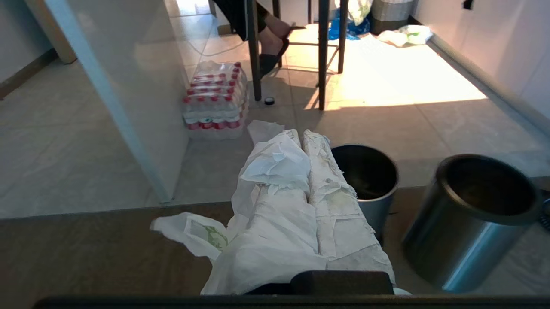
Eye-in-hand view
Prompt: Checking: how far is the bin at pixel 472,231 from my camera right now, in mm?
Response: 591 millimeters

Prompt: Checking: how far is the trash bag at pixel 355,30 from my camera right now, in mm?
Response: 2083 millimeters

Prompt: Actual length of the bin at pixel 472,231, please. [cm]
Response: 36.1 centimeters

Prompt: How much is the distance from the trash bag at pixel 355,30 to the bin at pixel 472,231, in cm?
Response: 186.8 centimeters

